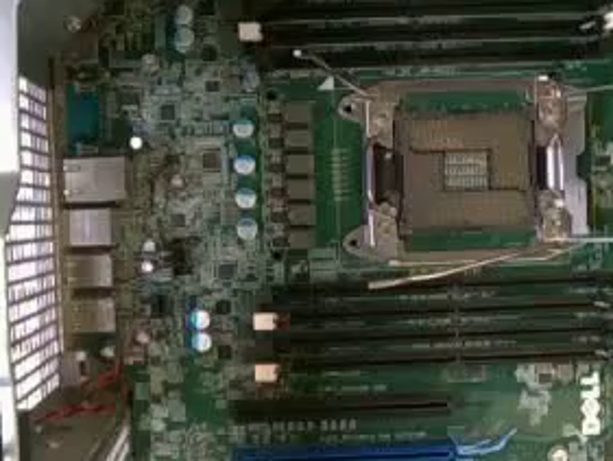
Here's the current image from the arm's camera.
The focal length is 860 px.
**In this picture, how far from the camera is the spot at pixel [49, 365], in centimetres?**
30.0 cm

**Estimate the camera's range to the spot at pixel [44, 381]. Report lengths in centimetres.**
29.7 cm

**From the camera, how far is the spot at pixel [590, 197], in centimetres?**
36.2 cm

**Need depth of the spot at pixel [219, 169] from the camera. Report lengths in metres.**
0.356 m

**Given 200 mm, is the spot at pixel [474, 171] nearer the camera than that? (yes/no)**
No

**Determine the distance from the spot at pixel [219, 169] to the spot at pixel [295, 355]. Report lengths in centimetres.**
8.3 cm

